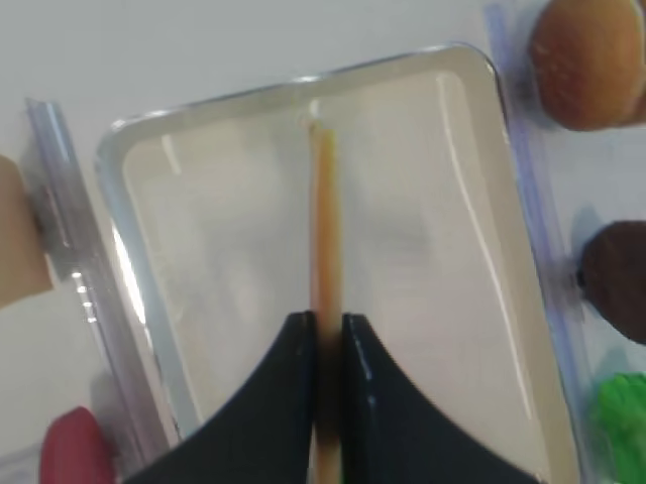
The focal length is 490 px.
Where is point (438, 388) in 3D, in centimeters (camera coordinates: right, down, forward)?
(8.1, 12.0, 35.4)

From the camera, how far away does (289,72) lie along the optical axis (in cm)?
32.1

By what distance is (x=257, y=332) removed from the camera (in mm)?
329

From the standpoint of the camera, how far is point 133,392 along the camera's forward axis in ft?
1.027

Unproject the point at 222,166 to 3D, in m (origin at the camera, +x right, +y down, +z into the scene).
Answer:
(-0.066, -0.034, 0.321)

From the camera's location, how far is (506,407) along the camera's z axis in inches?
14.41

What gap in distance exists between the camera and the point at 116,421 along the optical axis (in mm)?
313

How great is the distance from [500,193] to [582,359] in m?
0.144

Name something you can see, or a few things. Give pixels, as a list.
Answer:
- cheese (323,221)

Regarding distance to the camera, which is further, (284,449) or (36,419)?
(36,419)

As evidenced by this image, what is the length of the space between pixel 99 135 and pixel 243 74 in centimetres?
9.6

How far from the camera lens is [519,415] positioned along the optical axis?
369mm

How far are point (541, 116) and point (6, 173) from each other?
0.340 meters

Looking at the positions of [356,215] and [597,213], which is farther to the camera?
[597,213]

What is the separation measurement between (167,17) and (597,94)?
0.848 feet

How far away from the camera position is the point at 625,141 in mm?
364

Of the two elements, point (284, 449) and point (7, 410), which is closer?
point (284, 449)

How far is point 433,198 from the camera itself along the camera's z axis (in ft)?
1.131
